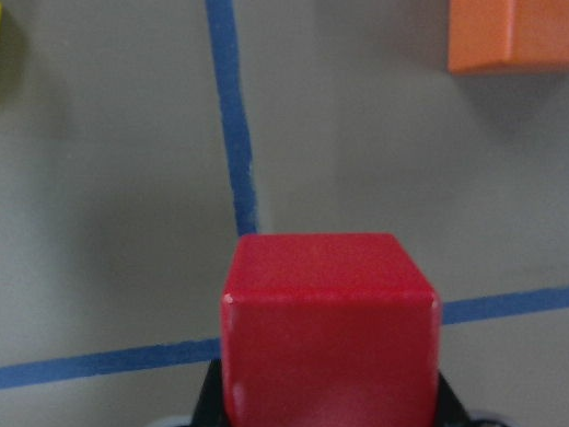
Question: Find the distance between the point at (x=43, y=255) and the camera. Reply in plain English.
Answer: From the look of it, the point at (x=43, y=255) is 201 millimetres from the camera.

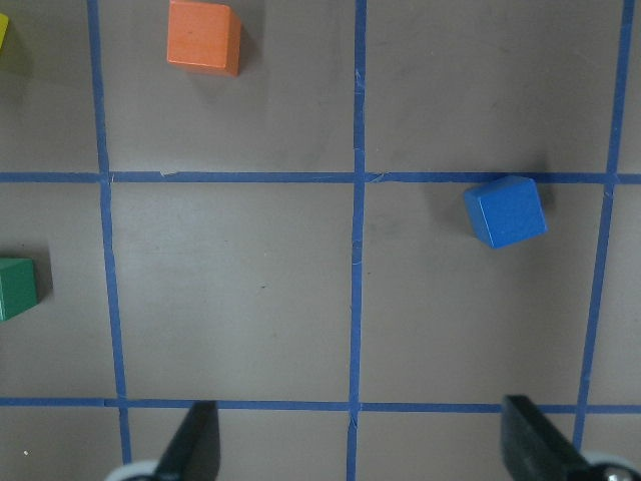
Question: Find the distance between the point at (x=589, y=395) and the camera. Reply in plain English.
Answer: From the look of it, the point at (x=589, y=395) is 480 millimetres from the camera.

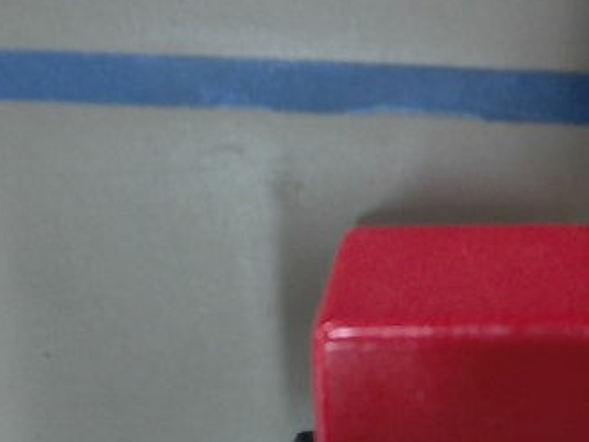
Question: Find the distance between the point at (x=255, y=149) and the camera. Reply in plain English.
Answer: From the look of it, the point at (x=255, y=149) is 166 millimetres from the camera.

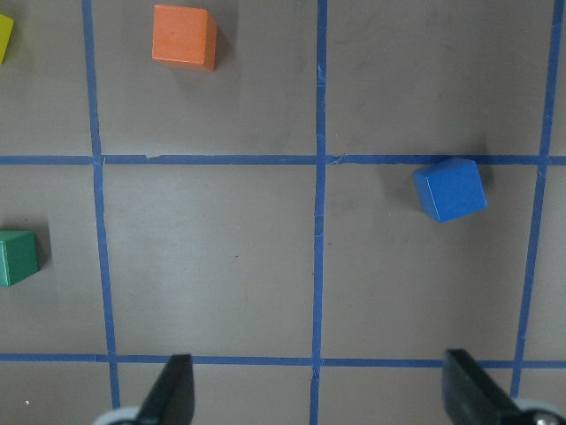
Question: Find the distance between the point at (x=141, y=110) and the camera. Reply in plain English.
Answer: From the look of it, the point at (x=141, y=110) is 441 millimetres from the camera.

